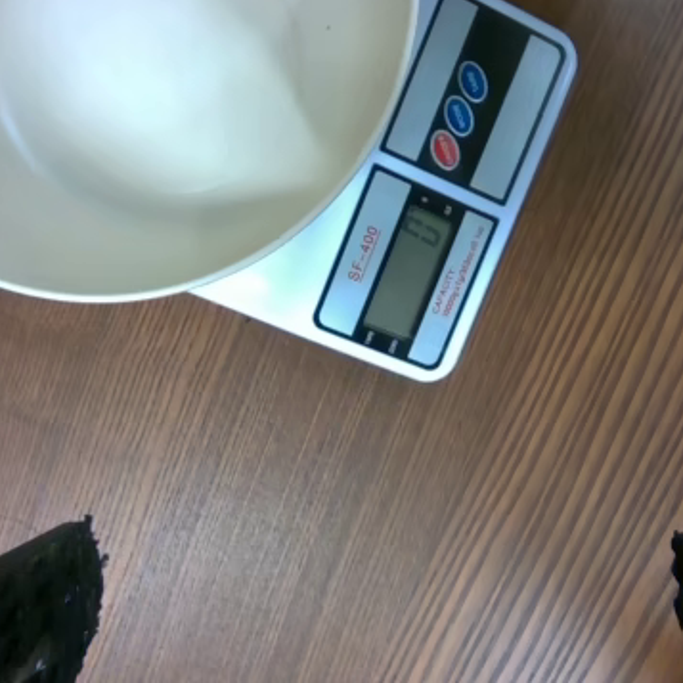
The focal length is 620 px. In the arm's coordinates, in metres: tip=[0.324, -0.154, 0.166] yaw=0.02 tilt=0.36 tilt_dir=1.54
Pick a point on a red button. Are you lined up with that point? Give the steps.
Red button: at (446, 150)
Going straight down, the gripper lands at: (394, 380)
Gap right in the image ≈ 0.021 m
Gap up in the image ≈ 0.096 m
Image right, in the arm's axes = (cos(yaw), sin(yaw)) = (cos(0.02), sin(0.02)) = (1.000, 0.020)
Image up, in the arm's axes = (-sin(yaw), cos(yaw)) = (-0.020, 1.000)
Move = gap right · image right + gap up · image up = 0.021 · (1.000, 0.020) + 0.096 · (-0.020, 1.000) = (0.019, 0.096) m
Target = tip + move = (0.324, -0.154) + (0.019, 0.096) = (0.343, -0.058) m
Distance to move = √(0.019² + 0.096²) = 0.098 m
Lined up (within 0.02 m)? 0.098 ≥ 0.02, so no
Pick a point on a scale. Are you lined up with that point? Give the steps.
Scale: at (374, 284)
Going straight down, the gripper lands at: (394, 380)
Gap right in the image ≈ -0.008 m
Gap up in the image ≈ 0.042 m
Image right, in the arm's axes = (cos(yaw), sin(yaw)) = (cos(0.02), sin(0.02)) = (1.000, 0.020)
Image up, in the arm's axes = (-sin(yaw), cos(yaw)) = (-0.020, 1.000)
Move = gap right · image right + gap up · image up = -0.008 · (1.000, 0.020) + 0.042 · (-0.020, 1.000) = (-0.009, 0.042) m
Target = tip + move = (0.324, -0.154) + (-0.009, 0.042) = (0.315, -0.112) m
Distance to move = √((-0.009)² + 0.042²) = 0.043 m
Lined up (within 0.02 m)? 0.043 ≥ 0.02, so no
